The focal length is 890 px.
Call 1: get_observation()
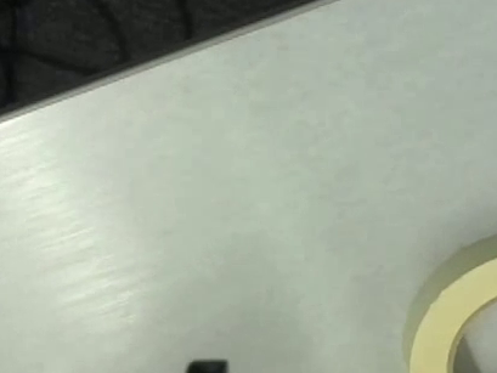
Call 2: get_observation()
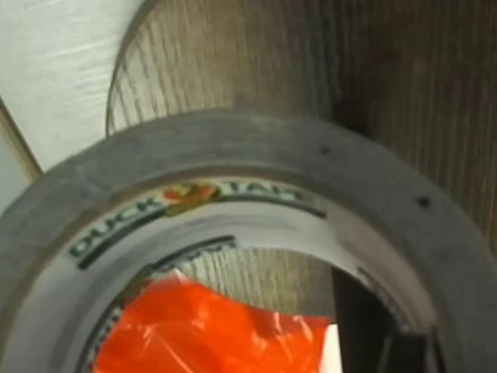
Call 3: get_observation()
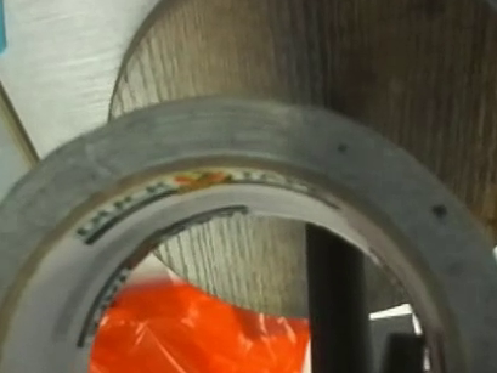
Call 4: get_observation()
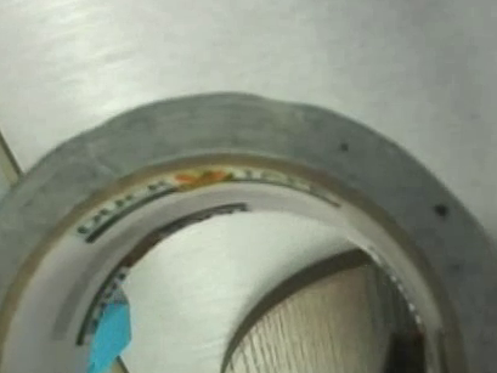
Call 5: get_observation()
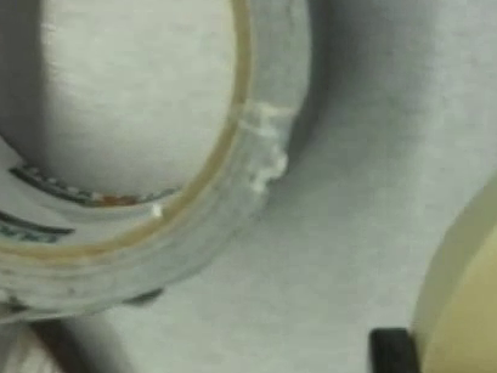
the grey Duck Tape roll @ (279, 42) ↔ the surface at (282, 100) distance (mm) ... 10
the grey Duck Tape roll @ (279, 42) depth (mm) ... 158
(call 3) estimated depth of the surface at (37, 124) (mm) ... 364
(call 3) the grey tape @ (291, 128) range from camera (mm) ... 149
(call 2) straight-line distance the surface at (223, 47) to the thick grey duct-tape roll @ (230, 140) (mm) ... 140
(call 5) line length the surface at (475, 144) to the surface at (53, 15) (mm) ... 102
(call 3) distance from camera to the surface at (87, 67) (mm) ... 349
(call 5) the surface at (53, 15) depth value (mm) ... 214
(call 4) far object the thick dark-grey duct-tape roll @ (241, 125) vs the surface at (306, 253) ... surface at (306, 253)
